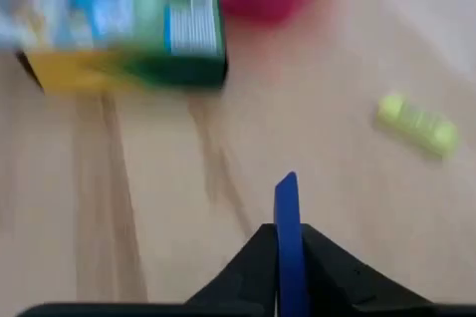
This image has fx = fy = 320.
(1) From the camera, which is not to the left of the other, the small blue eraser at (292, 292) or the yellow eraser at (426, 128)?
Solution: the yellow eraser
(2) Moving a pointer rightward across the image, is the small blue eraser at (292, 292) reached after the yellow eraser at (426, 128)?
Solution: no
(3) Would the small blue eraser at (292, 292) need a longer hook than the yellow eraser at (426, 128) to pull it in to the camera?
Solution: no
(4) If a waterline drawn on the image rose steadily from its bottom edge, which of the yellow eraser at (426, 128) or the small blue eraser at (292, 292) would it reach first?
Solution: the small blue eraser
